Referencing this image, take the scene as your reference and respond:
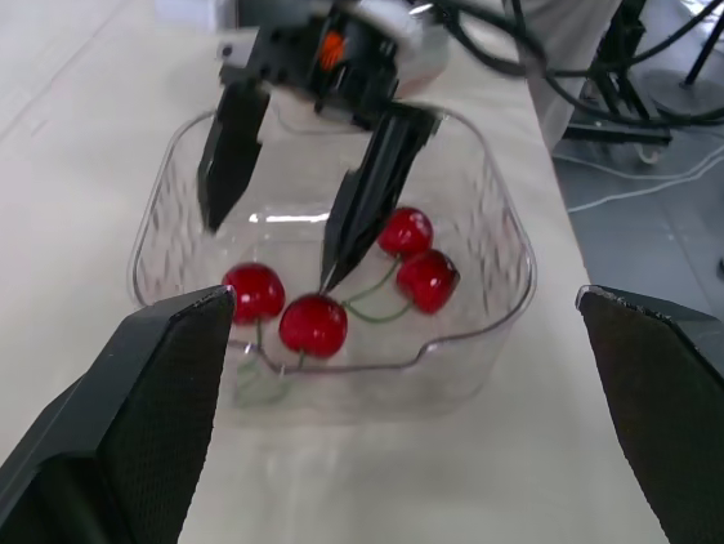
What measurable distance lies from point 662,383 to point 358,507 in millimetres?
150

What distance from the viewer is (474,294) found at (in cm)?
27.0

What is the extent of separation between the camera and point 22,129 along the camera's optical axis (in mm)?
359

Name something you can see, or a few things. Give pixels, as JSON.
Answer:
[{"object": "clear plastic bowl", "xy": [488, 329]}]

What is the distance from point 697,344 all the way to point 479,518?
15.2 centimetres

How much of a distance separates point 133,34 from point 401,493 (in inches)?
18.76

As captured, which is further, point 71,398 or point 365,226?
point 365,226

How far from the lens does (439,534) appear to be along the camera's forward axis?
191 millimetres

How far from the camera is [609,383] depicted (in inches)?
3.57

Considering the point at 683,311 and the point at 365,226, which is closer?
the point at 683,311

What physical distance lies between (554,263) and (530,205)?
0.171ft

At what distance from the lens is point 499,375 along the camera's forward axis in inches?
9.36

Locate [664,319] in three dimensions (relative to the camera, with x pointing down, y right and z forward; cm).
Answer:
(0.7, 4.5, 7.6)

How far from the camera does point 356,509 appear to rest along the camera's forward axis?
0.196 metres

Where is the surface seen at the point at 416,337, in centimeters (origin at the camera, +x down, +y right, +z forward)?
(3.2, 2.7, 24.9)

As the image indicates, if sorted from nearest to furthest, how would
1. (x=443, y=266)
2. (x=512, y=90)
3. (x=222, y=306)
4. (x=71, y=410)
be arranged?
(x=71, y=410) → (x=222, y=306) → (x=443, y=266) → (x=512, y=90)

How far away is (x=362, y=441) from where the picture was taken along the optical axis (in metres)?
0.215

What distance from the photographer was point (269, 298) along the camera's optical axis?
249 mm
